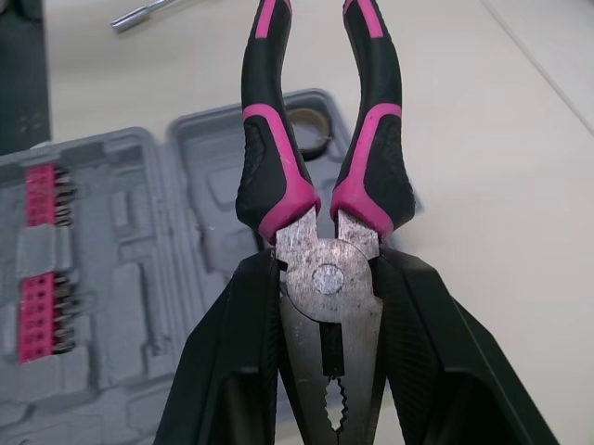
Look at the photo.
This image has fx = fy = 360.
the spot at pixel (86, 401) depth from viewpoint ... 7in.
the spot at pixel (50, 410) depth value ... 7in.
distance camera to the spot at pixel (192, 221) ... 9in.
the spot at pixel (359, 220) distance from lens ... 3in.
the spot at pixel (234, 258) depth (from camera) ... 9in.
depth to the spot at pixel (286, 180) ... 3in.
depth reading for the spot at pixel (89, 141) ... 9in.
